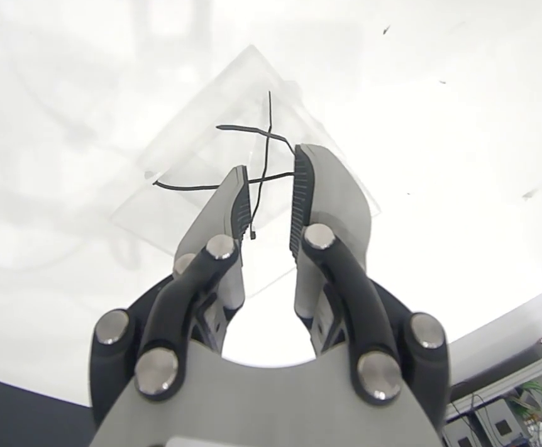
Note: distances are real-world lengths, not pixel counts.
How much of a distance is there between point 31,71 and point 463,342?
107.95 inches

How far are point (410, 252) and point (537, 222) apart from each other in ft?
0.378

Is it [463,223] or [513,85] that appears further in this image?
[463,223]

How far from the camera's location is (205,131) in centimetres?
15.4

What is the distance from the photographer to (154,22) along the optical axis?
113 mm

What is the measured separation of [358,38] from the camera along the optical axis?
5.16 inches

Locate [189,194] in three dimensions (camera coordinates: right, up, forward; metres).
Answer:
(-0.048, 0.018, 0.181)

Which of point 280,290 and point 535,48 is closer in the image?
point 535,48

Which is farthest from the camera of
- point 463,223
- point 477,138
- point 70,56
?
point 463,223

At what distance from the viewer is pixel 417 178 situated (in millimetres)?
201

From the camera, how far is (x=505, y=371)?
2.746m

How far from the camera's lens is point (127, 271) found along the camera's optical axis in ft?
0.725

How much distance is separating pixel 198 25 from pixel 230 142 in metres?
0.062

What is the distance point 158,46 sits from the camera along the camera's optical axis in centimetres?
12.1

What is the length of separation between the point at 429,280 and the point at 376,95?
0.661 feet

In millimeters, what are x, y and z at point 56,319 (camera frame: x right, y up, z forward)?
(-177, -80, 249)

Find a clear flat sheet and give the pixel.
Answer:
(223, 102)

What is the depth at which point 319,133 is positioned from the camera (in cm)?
16.6
